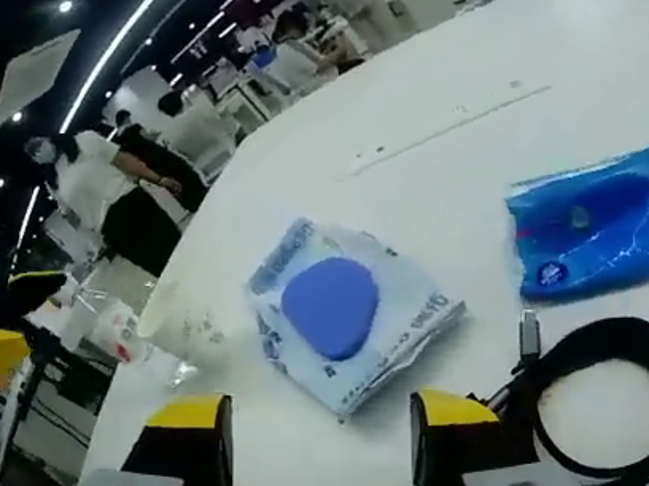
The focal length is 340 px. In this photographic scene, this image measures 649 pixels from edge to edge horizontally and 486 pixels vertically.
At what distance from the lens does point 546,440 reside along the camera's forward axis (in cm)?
10.7

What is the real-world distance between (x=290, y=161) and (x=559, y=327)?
530 millimetres

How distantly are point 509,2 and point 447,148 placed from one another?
66.2 cm

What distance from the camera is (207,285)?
0.464 metres

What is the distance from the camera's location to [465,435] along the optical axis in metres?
0.073

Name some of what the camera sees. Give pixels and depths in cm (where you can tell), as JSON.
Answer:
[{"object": "black cable", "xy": [624, 412]}, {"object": "blue disc", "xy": [345, 312], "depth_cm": 24.5}, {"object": "blue pouch", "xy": [606, 221], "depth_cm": 14.8}]

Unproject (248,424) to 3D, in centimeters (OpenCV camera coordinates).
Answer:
(-6.0, 14.5, 23.6)

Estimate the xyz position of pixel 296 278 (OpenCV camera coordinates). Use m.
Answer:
(-0.026, 0.033, 0.310)

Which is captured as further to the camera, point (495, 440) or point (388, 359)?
point (388, 359)

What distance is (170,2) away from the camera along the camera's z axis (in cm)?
352.4

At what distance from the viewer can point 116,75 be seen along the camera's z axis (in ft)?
13.696

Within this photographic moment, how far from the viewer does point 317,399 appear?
0.219 metres

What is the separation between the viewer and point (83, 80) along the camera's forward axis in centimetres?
332.3

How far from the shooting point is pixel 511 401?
0.131 m

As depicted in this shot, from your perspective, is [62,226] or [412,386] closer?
[412,386]

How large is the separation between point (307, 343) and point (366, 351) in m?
0.056

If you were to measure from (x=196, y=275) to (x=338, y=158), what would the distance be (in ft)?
0.943

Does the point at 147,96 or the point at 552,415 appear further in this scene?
the point at 147,96
